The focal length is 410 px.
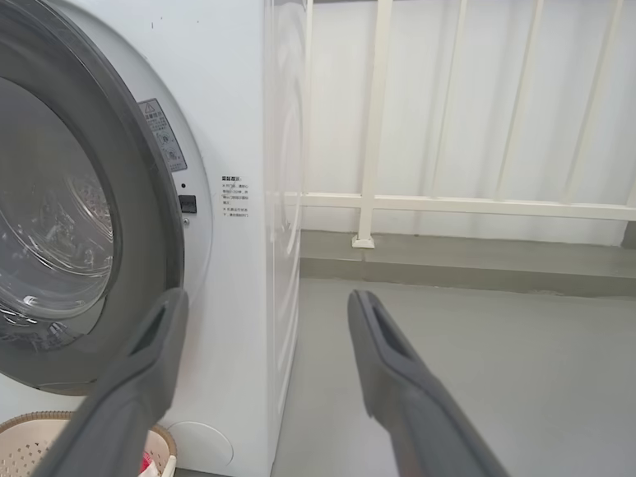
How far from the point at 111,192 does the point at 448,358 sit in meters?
0.849

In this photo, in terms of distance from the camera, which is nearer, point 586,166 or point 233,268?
point 233,268

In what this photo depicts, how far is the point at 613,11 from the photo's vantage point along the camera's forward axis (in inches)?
45.35

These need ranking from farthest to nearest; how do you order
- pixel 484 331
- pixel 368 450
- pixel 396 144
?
pixel 396 144
pixel 484 331
pixel 368 450

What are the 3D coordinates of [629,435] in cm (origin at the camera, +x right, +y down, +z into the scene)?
(54.3, 34.7, 78.4)

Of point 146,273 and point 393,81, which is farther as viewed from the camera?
point 393,81

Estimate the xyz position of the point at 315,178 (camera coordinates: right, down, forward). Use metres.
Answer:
(-0.015, -0.197, 1.335)

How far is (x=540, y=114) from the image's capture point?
4.212 ft

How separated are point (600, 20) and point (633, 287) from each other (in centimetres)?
75.8

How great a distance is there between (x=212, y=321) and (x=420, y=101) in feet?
3.383

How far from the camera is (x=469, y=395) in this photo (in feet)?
2.854

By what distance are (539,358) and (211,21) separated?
0.988 metres

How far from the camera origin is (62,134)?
0.439 metres

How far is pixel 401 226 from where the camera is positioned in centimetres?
146.9

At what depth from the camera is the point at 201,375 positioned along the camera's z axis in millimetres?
529

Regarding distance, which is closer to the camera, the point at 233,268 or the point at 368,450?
the point at 233,268

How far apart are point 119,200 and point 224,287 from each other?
160mm

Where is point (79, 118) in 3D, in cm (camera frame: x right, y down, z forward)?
(-23.8, -12.0, 36.8)

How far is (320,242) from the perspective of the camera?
1.371 metres

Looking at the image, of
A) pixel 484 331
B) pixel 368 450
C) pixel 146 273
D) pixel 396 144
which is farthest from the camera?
pixel 396 144

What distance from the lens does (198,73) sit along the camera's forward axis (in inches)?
15.36

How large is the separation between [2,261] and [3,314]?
0.082 m

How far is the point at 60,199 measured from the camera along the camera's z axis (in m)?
0.495
